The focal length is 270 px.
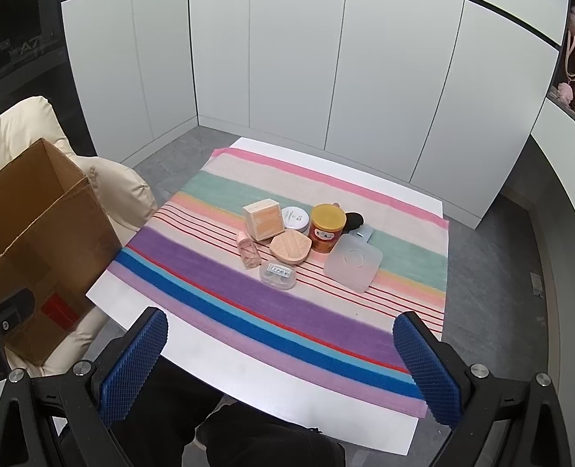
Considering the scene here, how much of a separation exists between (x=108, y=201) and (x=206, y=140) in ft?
3.821

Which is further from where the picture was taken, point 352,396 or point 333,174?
point 333,174

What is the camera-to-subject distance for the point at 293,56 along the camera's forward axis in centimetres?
108.5

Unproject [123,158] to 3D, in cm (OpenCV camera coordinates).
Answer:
(-89.8, -41.7, 125.8)

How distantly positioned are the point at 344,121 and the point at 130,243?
1.110 metres

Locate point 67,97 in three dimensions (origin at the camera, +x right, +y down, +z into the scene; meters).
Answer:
(-0.959, -0.602, 0.779)

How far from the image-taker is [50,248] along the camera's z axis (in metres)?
0.274

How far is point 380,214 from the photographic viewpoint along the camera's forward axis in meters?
0.530

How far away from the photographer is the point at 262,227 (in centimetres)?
43.6

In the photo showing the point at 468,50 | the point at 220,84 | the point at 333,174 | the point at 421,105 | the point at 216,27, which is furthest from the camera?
the point at 220,84

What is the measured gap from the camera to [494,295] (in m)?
0.941

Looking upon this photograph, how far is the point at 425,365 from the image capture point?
0.256 ft

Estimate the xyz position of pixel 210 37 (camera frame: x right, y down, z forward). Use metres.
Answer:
(-0.419, -1.094, 1.172)

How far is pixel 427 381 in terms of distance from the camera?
0.075 metres

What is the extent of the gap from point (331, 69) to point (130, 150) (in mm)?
1131

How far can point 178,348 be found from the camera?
1.082 ft

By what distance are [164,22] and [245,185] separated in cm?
125.2

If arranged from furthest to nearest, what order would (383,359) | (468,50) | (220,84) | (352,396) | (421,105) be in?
(220,84) > (421,105) > (468,50) > (383,359) > (352,396)

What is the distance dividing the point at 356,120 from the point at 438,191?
0.532 m

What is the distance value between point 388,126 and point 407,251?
862mm

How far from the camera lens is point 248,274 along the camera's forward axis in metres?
0.419

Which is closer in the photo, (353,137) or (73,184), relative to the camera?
(73,184)

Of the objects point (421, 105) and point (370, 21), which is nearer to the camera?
point (370, 21)
